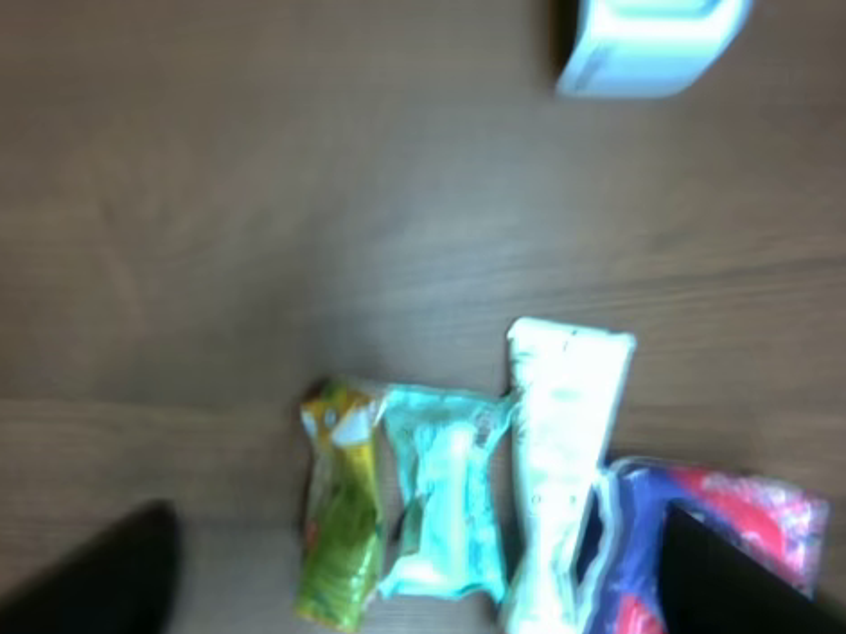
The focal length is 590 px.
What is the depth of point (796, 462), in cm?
39.5
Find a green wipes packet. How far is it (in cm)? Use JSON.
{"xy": [446, 424], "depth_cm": 34.3}
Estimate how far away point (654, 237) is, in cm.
38.4
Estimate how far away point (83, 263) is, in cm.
35.7
